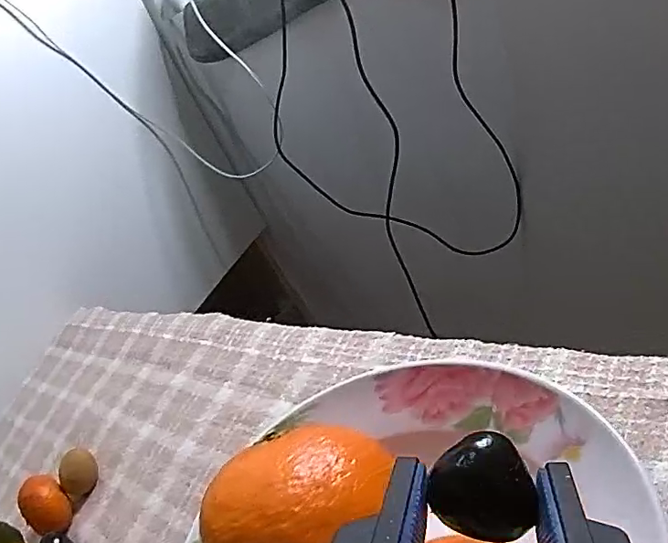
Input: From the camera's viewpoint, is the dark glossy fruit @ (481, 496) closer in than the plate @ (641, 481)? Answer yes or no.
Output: yes
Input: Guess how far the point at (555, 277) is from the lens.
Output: 56.8 cm
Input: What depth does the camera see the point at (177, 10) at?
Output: 62.8 cm
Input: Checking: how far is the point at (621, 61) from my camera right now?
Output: 38.1 cm
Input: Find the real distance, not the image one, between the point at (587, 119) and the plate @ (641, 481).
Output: 37.5 cm
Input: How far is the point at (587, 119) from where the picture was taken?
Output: 43.3 cm
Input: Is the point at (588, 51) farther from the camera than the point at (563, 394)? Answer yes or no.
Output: yes
